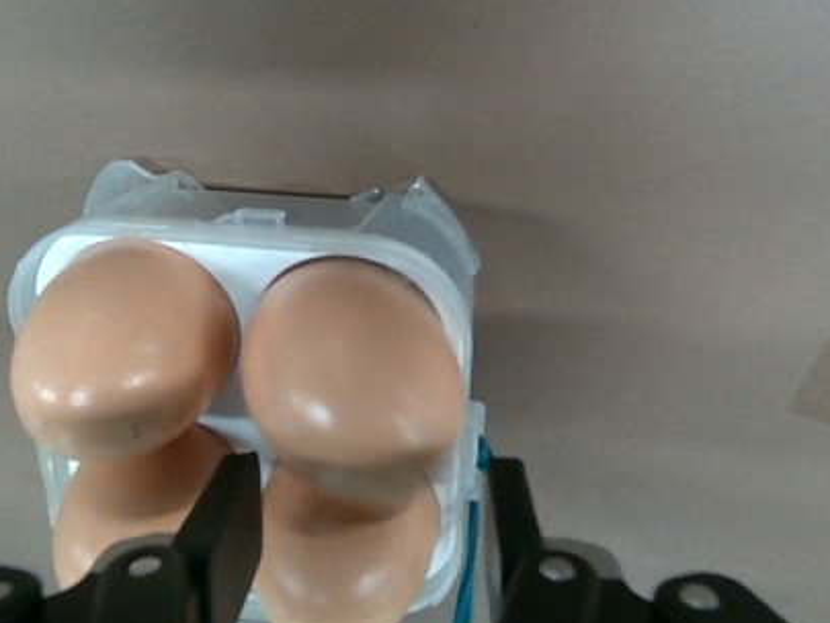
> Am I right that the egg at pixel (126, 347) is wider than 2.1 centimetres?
yes
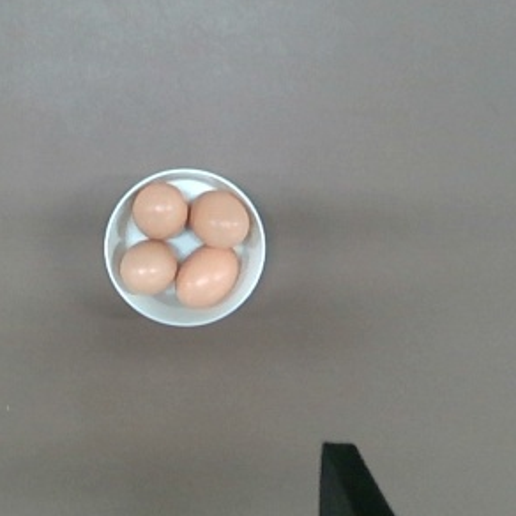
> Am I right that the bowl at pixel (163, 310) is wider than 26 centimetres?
no
